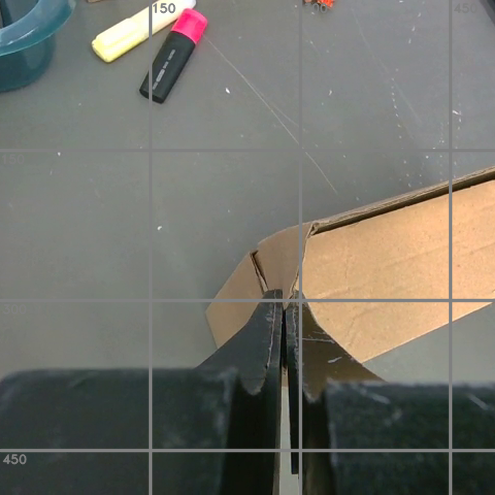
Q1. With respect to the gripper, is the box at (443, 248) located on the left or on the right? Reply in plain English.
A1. Horizontally, the box at (443, 248) is offset from the gripper to the right.

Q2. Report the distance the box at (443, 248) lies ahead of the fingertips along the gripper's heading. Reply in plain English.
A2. Along the gripper's pointing direction, the box at (443, 248) lies ahead of the fingertips by 4.9 centimetres.

